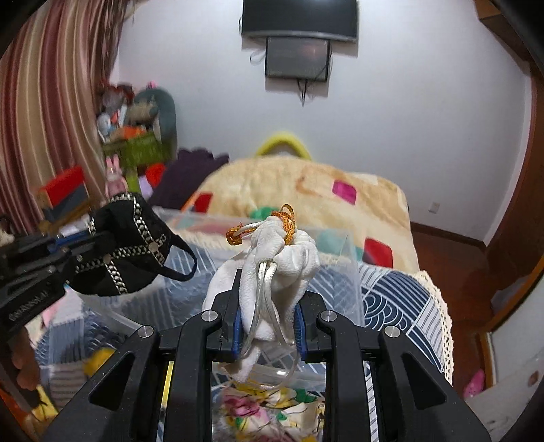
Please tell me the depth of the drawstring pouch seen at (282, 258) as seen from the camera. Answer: ~9cm
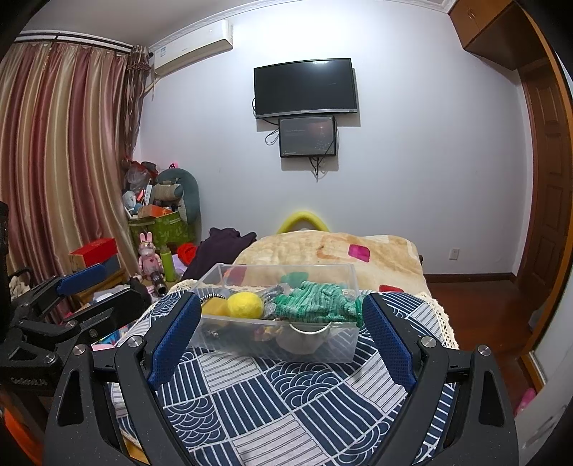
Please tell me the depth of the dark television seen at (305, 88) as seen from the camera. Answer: ~128cm
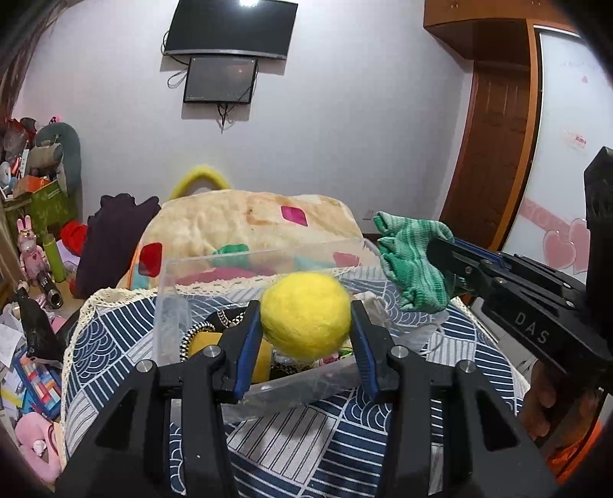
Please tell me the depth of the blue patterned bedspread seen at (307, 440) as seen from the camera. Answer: ~15cm
